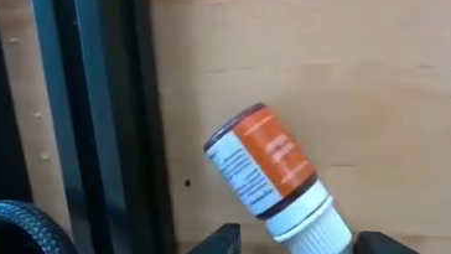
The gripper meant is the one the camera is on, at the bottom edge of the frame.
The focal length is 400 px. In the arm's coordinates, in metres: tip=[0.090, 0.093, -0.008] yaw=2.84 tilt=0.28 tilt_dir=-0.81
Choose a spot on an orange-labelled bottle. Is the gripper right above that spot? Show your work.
Orange-labelled bottle: pixel (274, 182)
Spot straight below the gripper: (301, 243)
Offset right in the image ~ -0.004 m
Offset up in the image ~ 0.021 m
Image right, in the arm's axes = (cos(yaw), sin(yaw)) = (cos(2.84), sin(2.84)) = (-0.955, 0.297)
Image up, in the arm's axes = (-sin(yaw), cos(yaw)) = (-0.297, -0.955)
Move = offset right * image right + offset up * image up = -0.004 * (-0.955, 0.297) + 0.021 * (-0.297, -0.955) = (-0.002, -0.021) m
Target = tip + move = (0.090, 0.093) + (-0.002, -0.021) = (0.088, 0.072) m
Length of the move = sqrt((-0.002)**2 + (-0.021)**2) = 0.021 m
Lined up (within 0.02 m)? 0.021 >= 0.02, so no
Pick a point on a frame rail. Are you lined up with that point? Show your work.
Frame rail: pixel (102, 109)
Spot straight below the gripper: (301, 243)
Offset right in the image ~ -0.052 m
Offset up in the image ~ 0.036 m
Image right, in the arm's axes = (cos(yaw), sin(yaw)) = (cos(2.84), sin(2.84)) = (-0.955, 0.297)
Image up, in the arm's axes = (-sin(yaw), cos(yaw)) = (-0.297, -0.955)
Move = offset right * image right + offset up * image up = -0.052 * (-0.955, 0.297) + 0.036 * (-0.297, -0.955) = (0.039, -0.050) m
Target = tip + move = (0.090, 0.093) + (0.039, -0.050) = (0.129, 0.043) m
Length of the move = sqrt(0.039**2 + (-0.050)**2) = 0.063 m
Lined up (within 0.02 m)? 0.063 >= 0.02, so no
